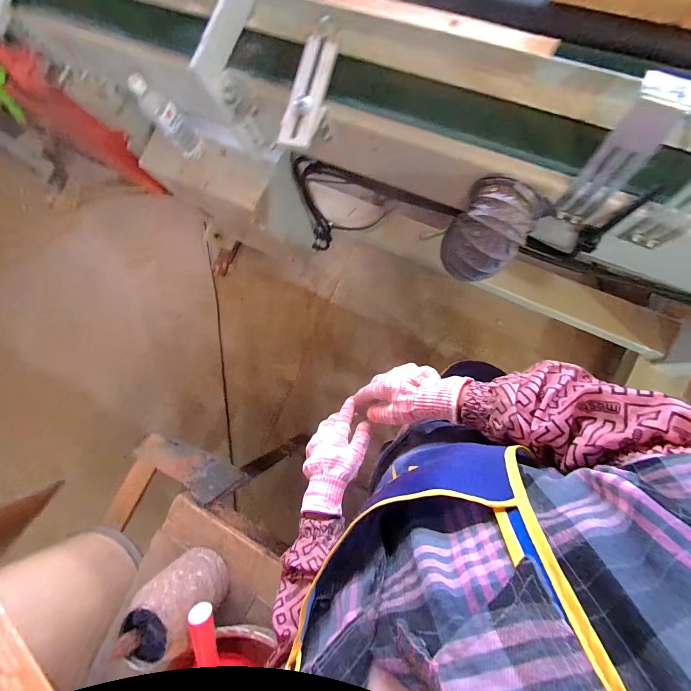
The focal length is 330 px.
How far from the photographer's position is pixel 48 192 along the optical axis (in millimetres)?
1630

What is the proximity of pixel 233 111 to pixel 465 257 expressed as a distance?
512 mm

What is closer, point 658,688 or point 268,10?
point 658,688

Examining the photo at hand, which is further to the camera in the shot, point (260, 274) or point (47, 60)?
point (260, 274)

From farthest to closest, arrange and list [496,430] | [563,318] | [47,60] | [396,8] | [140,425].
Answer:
[140,425] > [563,318] > [47,60] > [396,8] > [496,430]

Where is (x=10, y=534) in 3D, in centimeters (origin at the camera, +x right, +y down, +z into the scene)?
(-72.9, 41.0, 71.3)

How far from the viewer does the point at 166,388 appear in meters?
1.49

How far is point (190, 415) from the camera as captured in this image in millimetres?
1464

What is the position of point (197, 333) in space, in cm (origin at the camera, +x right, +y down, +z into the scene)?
(-67.8, -5.6, 150.0)

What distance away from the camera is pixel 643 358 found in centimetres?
100.8

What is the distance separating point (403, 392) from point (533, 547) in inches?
10.18

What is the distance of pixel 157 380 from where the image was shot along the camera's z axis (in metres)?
1.49

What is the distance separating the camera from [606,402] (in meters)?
0.29

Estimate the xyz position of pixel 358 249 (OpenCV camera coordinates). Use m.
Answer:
(0.056, -0.409, 1.396)

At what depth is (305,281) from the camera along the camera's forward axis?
1.43 meters

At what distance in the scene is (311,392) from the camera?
1.39 meters

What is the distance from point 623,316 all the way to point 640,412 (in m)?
1.04

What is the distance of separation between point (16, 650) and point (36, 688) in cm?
6.1

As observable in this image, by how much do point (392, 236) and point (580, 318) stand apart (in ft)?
2.41

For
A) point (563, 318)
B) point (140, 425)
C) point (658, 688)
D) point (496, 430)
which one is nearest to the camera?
point (658, 688)

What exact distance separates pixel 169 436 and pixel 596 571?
63.82 inches

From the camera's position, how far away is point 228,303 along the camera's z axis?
4.895 ft

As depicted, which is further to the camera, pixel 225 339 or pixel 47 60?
pixel 225 339
